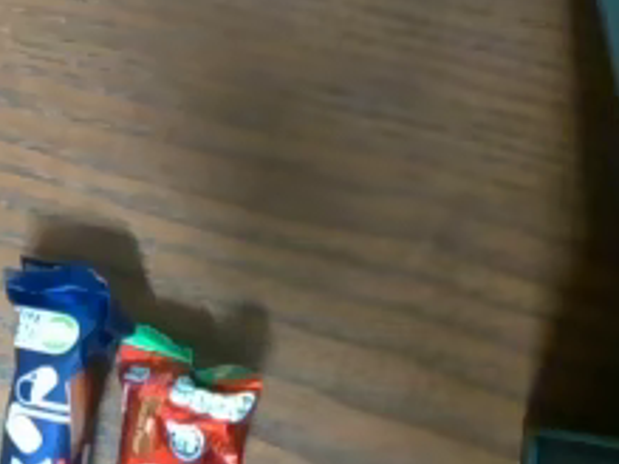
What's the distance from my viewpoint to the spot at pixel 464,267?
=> That's 27.3 centimetres.
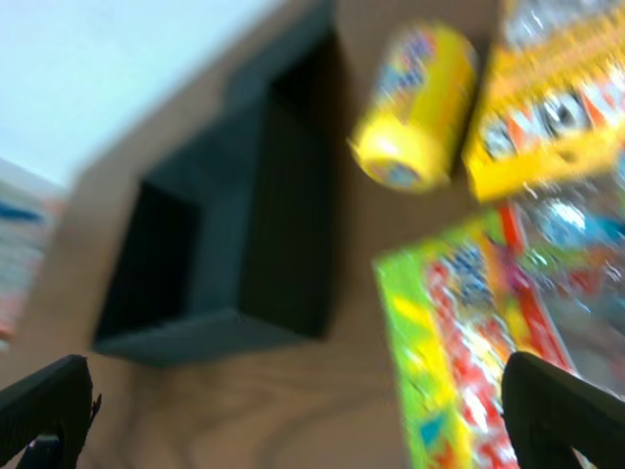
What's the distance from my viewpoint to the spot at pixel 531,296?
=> That's 19.4 centimetres.
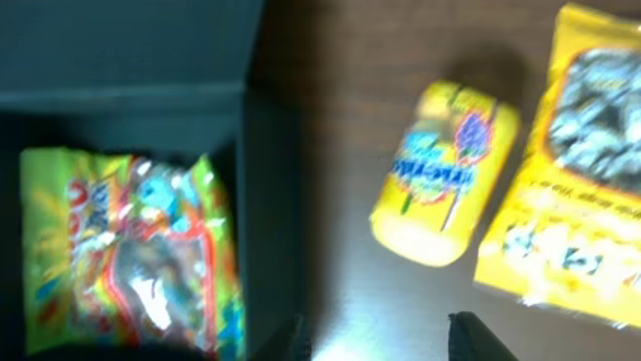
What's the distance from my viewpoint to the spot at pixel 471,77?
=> That's 29.2 centimetres.
